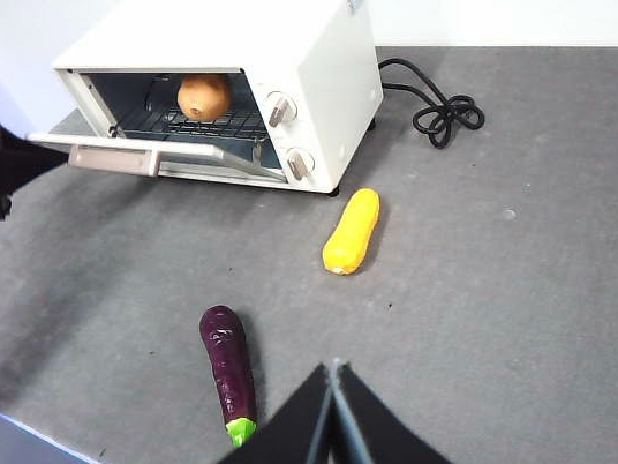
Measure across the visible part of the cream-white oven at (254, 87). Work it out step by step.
Actual size ≈ 43.2 cm
Edges: (53, 67), (381, 101)
Size in pixels = sqrt((381 - 53)^2 + (101 - 67)^2) = 330 px
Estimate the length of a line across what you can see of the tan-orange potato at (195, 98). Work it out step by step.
Actual size ≈ 6.3 cm
Edges: (176, 98), (230, 98)
Size in pixels = 230 - 176 = 54 px
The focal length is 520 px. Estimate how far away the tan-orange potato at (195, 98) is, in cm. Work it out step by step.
Depth = focal length * actual size / size in pixels = 520 * 6.3 / 54 = 60.7 cm
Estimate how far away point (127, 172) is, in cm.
60.1
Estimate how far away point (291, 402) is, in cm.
10.5
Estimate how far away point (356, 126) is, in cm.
69.3
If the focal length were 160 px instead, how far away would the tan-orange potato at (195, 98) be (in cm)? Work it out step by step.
Depth = focal length * actual size / size in pixels = 160 * 6.3 / 54 = 18.7 cm
